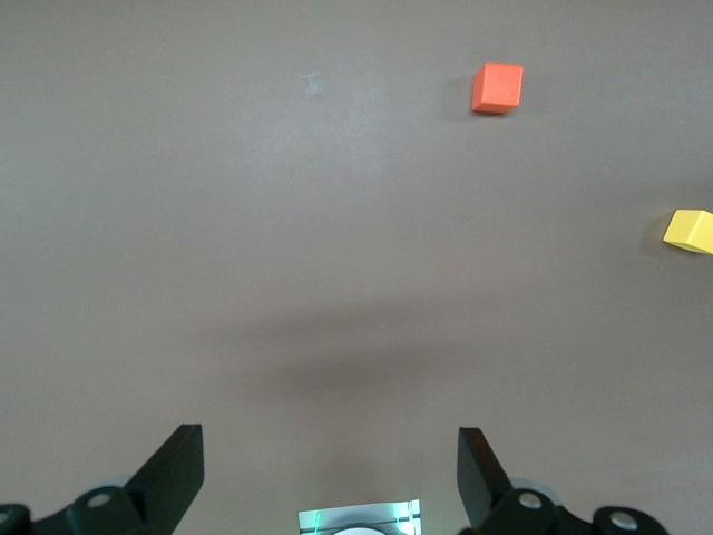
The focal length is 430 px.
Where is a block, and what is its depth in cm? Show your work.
Position in the image: (498, 80)
Edges: (495, 113), (500, 62)
Size in the image = sqrt((500 - 495)**2 + (113 - 62)**2) = 51 px
Actual size ~ 6.2 cm
Distance = focal length * actual size / size in the image = 430 * 6.2 / 51 = 52.3 cm
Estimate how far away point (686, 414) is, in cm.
68.3
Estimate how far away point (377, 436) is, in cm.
67.4
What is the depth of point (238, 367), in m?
0.65
